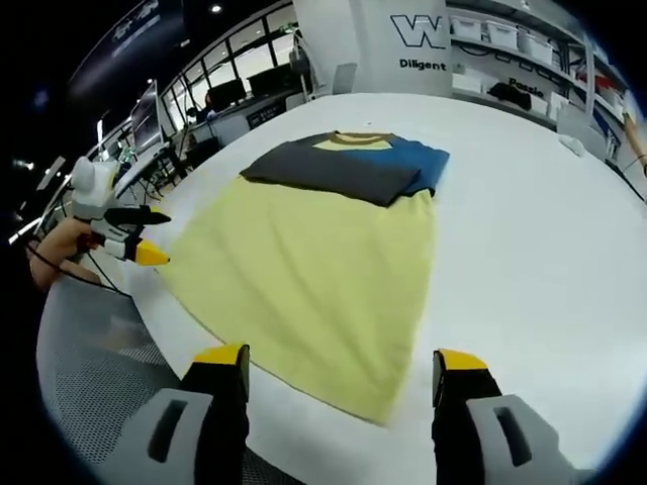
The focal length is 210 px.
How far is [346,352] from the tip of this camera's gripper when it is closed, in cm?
2.3

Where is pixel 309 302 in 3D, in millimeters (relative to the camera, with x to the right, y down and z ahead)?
(-21, 41, 175)

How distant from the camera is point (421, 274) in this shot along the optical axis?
0.569 ft

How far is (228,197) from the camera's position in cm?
32.3

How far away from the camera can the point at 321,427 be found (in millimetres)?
110

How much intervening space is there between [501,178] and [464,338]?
27.2cm

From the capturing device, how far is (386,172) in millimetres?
277

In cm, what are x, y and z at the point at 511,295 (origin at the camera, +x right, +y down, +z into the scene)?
(15.6, 3.7, 13.9)

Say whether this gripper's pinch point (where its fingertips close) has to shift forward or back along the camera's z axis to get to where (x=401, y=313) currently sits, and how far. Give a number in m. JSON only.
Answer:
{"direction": "forward", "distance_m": 0.027}

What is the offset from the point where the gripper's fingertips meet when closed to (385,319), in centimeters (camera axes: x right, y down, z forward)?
(2.7, -0.5, 2.6)

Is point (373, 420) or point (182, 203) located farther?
point (182, 203)

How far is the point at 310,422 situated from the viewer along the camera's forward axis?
113mm

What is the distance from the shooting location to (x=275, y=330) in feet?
0.536

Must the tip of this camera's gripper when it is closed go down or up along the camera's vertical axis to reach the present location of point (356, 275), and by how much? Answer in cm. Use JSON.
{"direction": "up", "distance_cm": 3.6}

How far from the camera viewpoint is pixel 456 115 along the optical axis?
47.4cm

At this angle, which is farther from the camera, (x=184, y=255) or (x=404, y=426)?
(x=184, y=255)

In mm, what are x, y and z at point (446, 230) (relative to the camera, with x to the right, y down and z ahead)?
(115, -24, 200)

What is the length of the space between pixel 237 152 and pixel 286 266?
19.31 inches

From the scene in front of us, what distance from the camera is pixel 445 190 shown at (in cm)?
24.3

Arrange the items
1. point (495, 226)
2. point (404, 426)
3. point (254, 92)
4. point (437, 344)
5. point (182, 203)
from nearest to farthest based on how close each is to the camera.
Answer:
point (404, 426) → point (437, 344) → point (495, 226) → point (182, 203) → point (254, 92)

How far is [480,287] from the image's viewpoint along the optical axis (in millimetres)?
153

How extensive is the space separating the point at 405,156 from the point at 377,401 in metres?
0.327

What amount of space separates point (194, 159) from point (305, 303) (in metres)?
2.881

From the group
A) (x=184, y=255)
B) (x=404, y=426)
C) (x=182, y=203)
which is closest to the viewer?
(x=404, y=426)

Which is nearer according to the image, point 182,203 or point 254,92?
point 182,203

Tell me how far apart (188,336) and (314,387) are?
0.144 meters

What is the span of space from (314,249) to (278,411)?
0.153 meters
